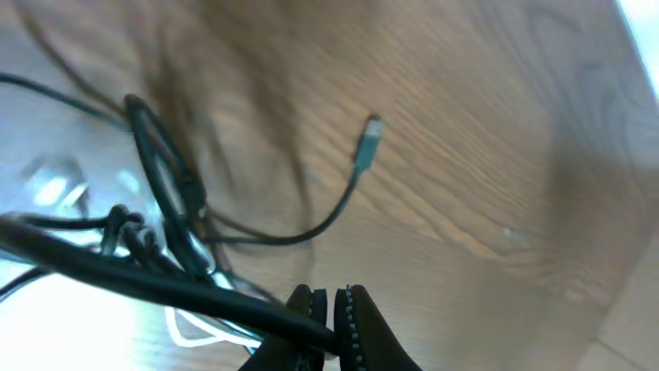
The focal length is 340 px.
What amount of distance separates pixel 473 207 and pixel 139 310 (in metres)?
0.335

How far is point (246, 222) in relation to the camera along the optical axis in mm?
249

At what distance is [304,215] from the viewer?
0.272 m

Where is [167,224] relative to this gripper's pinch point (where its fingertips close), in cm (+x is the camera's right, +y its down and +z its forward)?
(-10.6, -0.9, 12.1)

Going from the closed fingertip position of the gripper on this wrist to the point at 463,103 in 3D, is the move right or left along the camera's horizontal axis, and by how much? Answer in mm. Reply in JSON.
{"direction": "right", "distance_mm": 129}

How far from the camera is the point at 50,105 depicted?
17.5 centimetres

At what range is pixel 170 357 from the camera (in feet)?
0.827

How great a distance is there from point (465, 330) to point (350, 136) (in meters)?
0.342

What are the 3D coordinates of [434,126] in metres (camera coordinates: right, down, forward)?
(0.095, -0.056, 0.312)

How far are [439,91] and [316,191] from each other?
0.146 m

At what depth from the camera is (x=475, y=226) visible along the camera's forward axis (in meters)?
0.391

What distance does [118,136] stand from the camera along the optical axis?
0.637 feet

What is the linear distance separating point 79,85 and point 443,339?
45.4 cm

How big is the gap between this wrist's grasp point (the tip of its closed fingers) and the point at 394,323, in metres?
0.309

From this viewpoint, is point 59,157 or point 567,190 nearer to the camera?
point 59,157

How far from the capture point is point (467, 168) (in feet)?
1.162

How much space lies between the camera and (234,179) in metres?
0.235

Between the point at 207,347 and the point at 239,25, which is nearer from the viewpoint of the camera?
the point at 239,25

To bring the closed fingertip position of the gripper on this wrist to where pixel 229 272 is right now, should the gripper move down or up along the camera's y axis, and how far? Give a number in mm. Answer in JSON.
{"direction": "down", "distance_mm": 32}

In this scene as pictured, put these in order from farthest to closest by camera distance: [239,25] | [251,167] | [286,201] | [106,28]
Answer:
[286,201] > [251,167] > [239,25] > [106,28]

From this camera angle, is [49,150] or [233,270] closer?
[49,150]

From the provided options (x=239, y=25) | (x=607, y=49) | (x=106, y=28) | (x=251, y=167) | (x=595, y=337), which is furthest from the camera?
(x=595, y=337)

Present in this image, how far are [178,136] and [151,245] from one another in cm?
7.3

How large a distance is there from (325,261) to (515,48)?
0.930 ft

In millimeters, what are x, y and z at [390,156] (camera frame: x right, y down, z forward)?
(52, -26, 298)

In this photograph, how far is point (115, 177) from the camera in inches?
7.85

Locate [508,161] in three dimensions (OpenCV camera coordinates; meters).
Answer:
(0.204, -0.029, 0.385)
